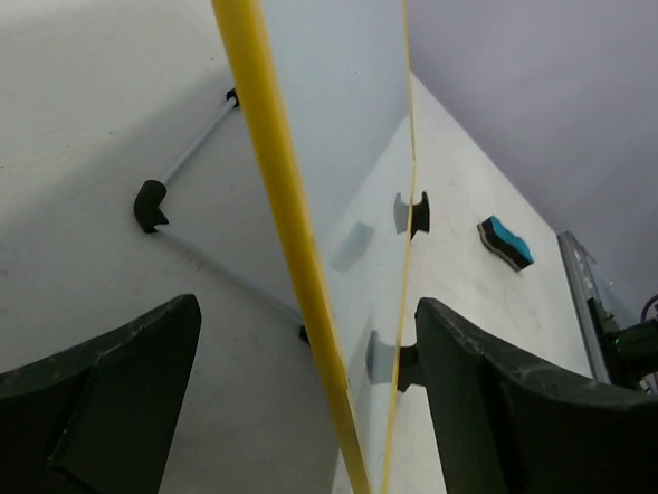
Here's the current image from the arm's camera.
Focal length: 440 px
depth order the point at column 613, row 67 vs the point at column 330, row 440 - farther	the point at column 613, row 67
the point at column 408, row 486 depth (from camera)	8.3 inches
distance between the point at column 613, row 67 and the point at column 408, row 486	27.6 inches
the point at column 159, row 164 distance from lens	8.4 inches
